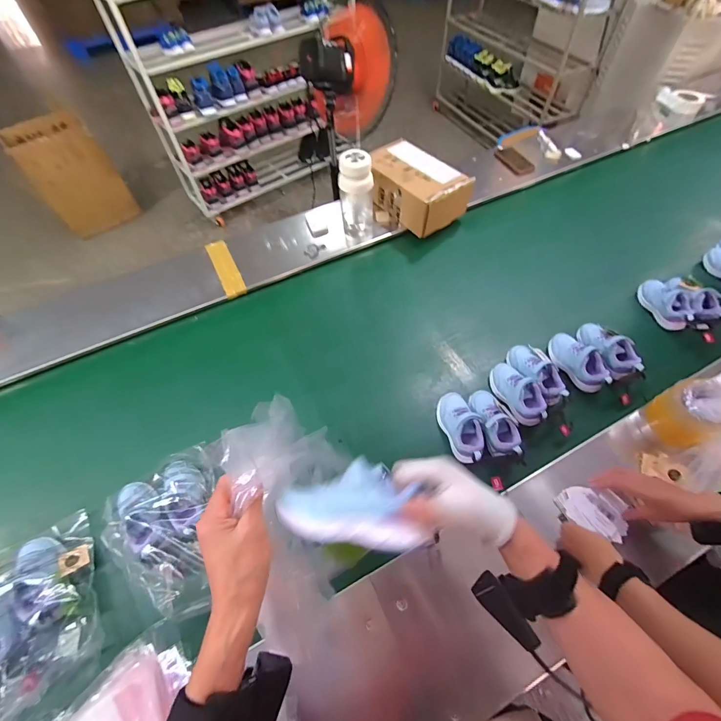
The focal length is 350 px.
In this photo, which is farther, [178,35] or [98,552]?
[178,35]

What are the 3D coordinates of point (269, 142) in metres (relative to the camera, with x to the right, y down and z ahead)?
(-0.509, -1.226, 1.982)

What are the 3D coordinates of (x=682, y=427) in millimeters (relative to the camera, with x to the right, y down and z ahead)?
(640, 133, 702)

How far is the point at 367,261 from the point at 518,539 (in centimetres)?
85.2

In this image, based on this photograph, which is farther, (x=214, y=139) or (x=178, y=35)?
(x=214, y=139)

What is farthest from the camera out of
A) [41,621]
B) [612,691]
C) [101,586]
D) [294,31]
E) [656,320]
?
[294,31]

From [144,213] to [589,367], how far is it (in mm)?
2413

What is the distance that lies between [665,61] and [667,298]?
142.0 cm

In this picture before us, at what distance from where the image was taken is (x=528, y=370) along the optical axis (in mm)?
805

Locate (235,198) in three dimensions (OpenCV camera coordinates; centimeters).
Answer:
(-73.1, -95.2, 206.6)

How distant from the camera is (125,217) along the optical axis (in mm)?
2045

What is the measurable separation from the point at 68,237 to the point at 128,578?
7.206 ft

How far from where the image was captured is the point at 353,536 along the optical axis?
1.072 feet

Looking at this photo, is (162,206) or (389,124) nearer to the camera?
(162,206)

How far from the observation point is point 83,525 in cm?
69.2

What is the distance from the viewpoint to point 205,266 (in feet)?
3.347

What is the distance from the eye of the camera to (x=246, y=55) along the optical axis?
5.447 feet

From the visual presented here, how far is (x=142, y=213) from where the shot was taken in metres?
2.113

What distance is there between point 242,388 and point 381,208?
717 mm

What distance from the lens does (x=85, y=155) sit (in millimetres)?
1828

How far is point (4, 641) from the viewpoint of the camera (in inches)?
21.86

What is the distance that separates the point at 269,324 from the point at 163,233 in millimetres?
1620

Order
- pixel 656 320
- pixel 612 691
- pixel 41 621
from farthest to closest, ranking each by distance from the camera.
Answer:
pixel 656 320, pixel 41 621, pixel 612 691
